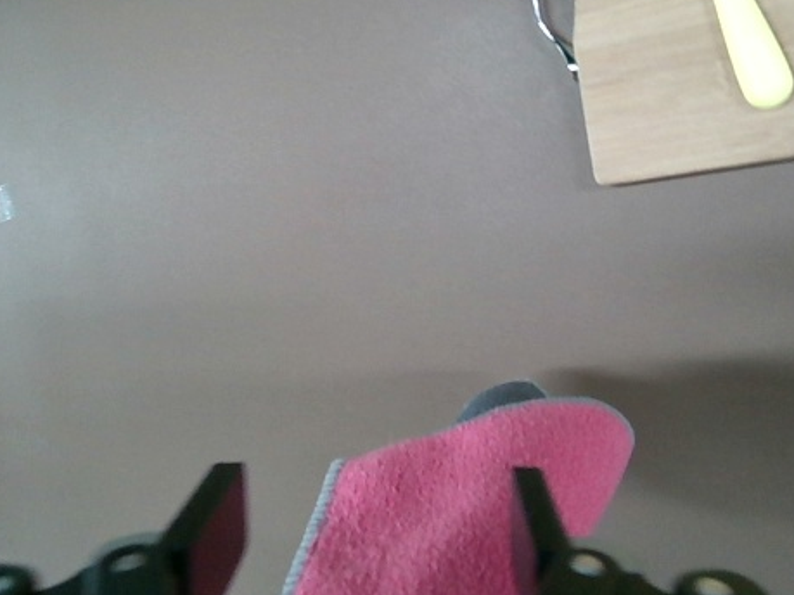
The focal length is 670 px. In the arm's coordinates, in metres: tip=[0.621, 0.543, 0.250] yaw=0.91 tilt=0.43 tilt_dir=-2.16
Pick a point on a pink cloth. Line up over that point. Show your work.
Pink cloth: pixel (400, 578)
Spot straight below the gripper: (582, 298)
Error right in the image ≈ 0.003 m
Error up in the image ≈ -0.023 m
Image right, in the arm's axes = (cos(yaw), sin(yaw)) = (cos(0.91), sin(0.91)) = (0.614, 0.790)
Image up, in the arm's axes = (-sin(yaw), cos(yaw)) = (-0.790, 0.614)
Move = error right · image right + error up · image up = 0.003 · (0.614, 0.790) + (-0.023) · (-0.790, 0.614) = (0.020, -0.012) m
New position = tip + move = (0.621, 0.543) + (0.020, -0.012) = (0.641, 0.531) m
Length of the move = √(0.020² + (-0.012)²) = 0.023 m
Lined up already (within 0.02 m)? 0.023 ≥ 0.02, so no
